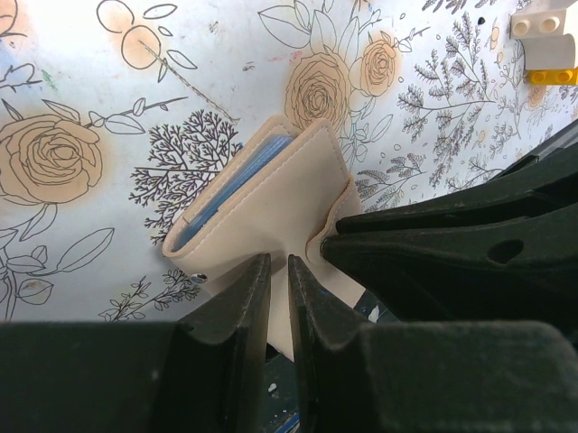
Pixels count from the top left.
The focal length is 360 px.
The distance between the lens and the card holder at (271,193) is 5 inches.
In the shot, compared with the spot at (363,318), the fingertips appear higher.
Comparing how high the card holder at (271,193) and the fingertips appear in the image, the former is higher.
